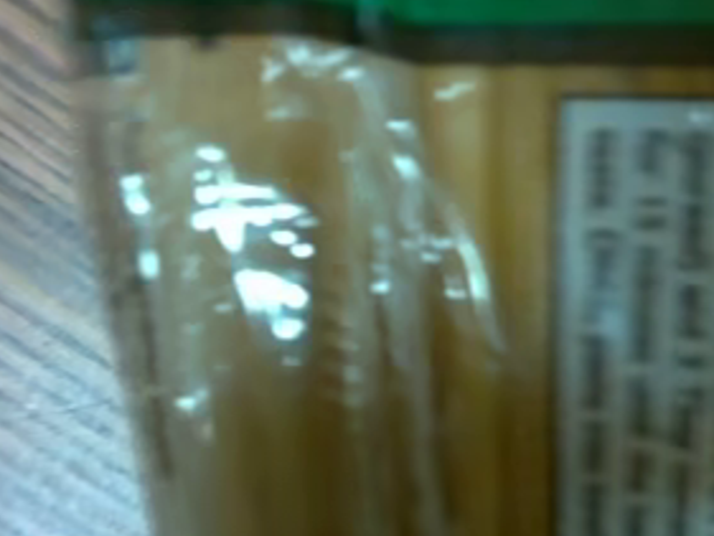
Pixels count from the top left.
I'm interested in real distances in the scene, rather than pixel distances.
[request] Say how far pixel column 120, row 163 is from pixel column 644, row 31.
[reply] about 2.4in
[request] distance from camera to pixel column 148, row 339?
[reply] about 4.2in
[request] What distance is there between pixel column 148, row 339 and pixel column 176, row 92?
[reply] about 1.2in
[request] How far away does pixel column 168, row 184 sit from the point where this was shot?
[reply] about 3.8in
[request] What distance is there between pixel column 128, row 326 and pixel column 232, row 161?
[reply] about 1.1in
